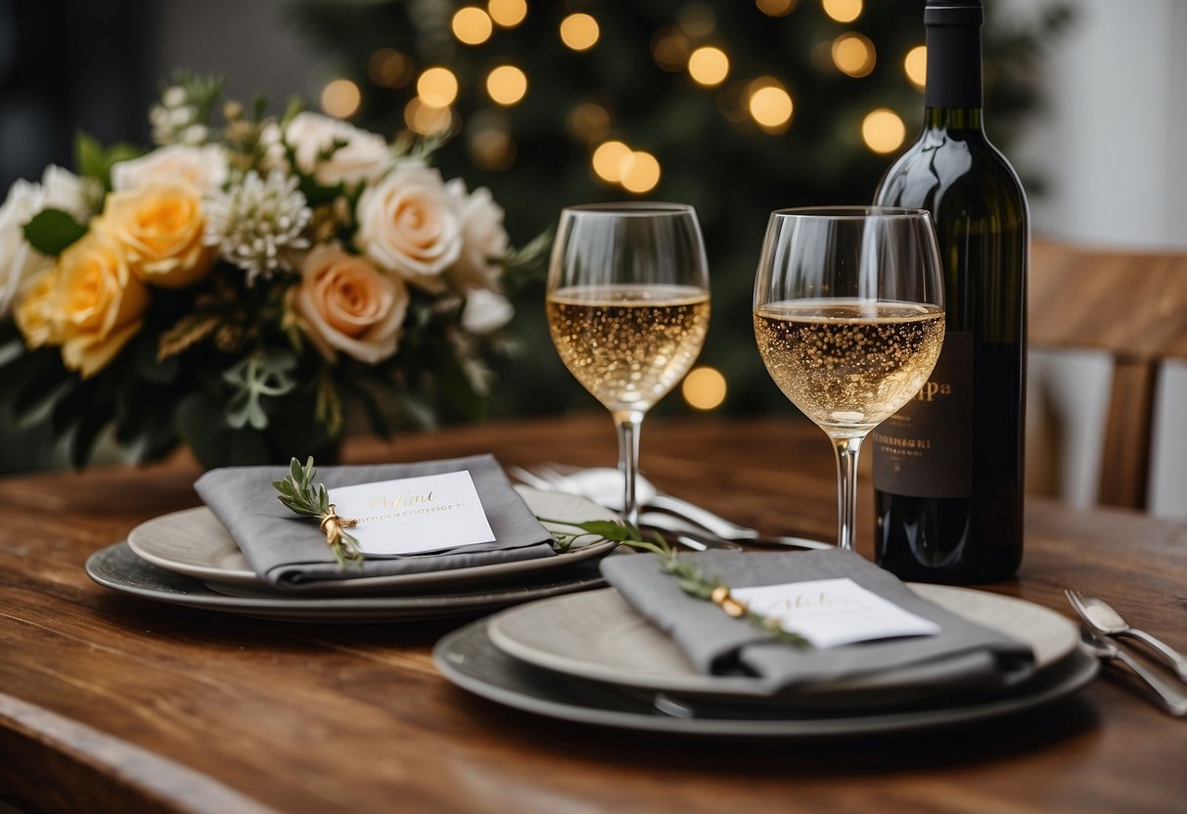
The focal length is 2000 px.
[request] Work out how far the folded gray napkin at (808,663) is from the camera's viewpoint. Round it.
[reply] It's 0.82 metres away.
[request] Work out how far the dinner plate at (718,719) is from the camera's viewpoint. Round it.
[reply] It's 0.84 metres away.
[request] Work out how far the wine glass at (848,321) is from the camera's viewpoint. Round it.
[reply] It's 1.01 metres away.
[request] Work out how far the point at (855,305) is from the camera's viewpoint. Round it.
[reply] It's 1.01 metres away.
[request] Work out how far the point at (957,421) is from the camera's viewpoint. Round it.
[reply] It's 1.06 metres away.
